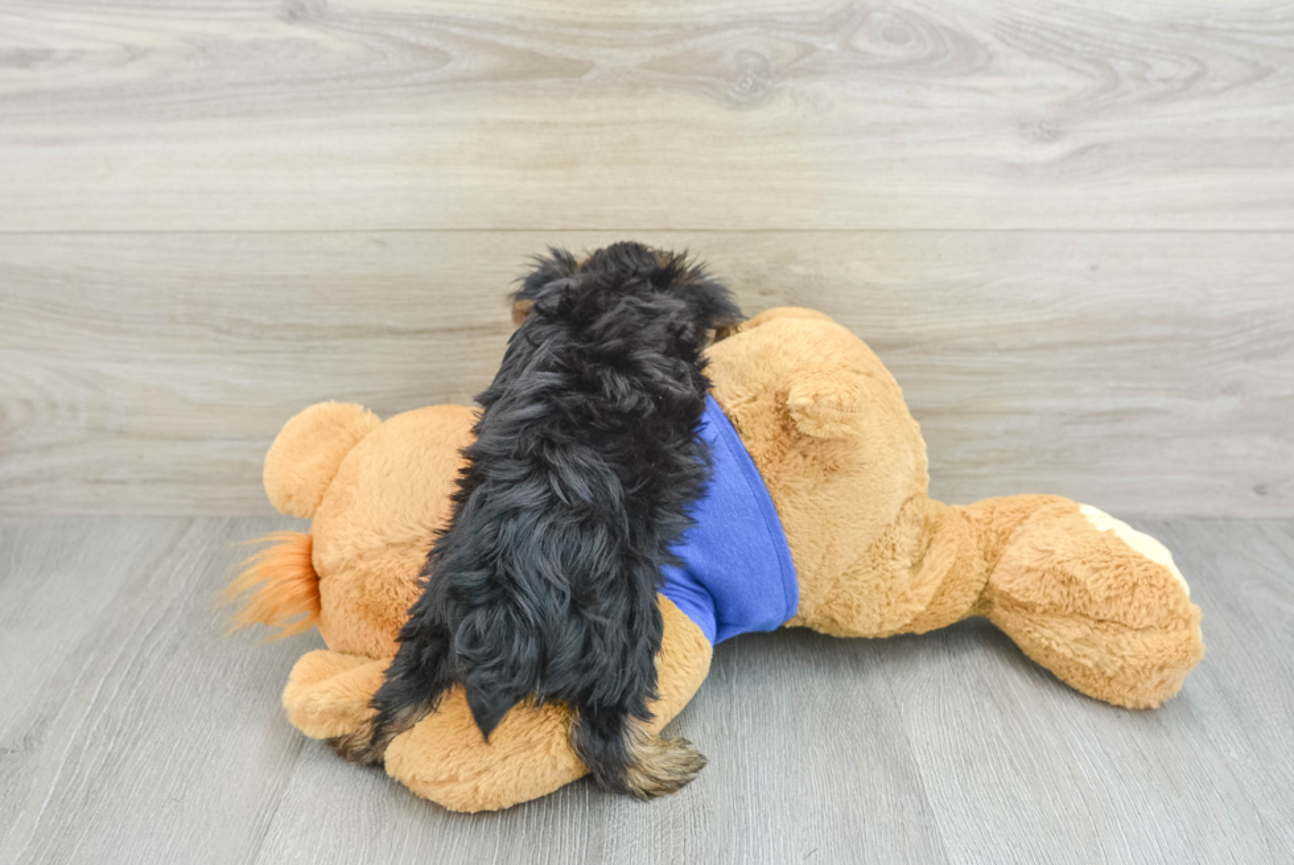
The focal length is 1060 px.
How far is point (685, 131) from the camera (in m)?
0.67
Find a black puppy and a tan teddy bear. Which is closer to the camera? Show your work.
Black puppy: pixel (571, 517), depth ~ 48.5 cm
Tan teddy bear: pixel (824, 519), depth ~ 56.5 cm
Depths: 48.5 < 56.5
Closer to the camera: black puppy
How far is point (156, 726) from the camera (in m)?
0.60
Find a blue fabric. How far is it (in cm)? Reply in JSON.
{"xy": [732, 547], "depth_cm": 54.7}
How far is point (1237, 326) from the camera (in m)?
0.72
